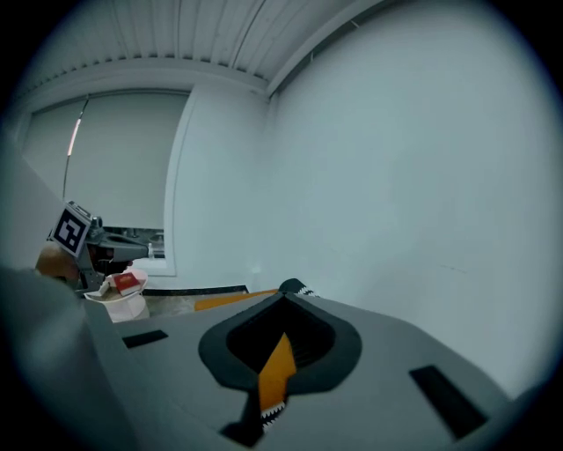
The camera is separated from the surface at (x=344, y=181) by 624 mm.
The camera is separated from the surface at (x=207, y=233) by 1301 mm.
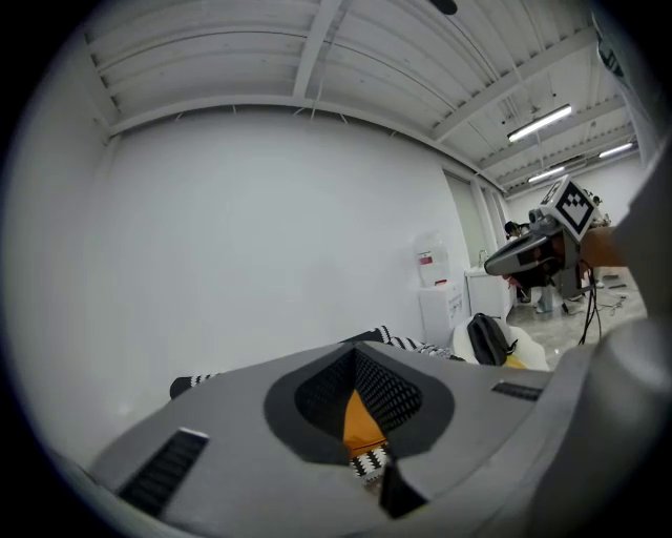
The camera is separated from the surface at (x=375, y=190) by 1318 mm.
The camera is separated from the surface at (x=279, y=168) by 1023 mm.
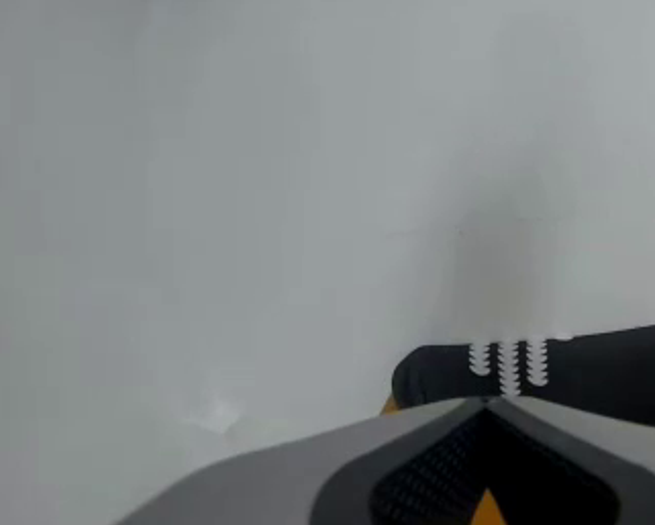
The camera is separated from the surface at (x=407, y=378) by 668 mm.
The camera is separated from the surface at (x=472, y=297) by 644 mm.
